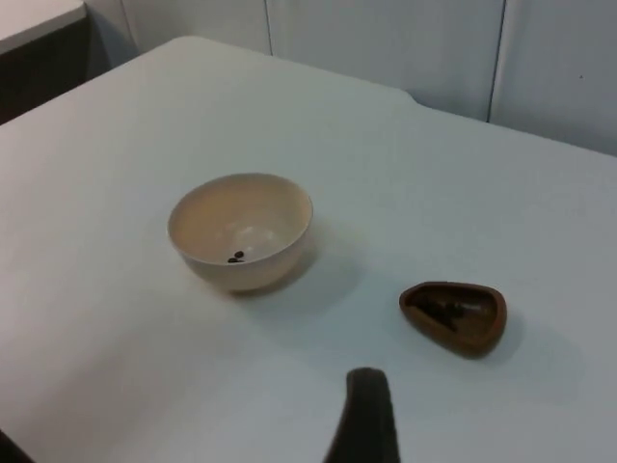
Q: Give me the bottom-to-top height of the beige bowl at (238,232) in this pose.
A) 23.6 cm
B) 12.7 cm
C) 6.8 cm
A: C
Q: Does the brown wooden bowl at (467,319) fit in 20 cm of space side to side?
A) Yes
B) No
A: A
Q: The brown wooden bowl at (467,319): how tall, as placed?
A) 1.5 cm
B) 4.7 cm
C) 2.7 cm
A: C
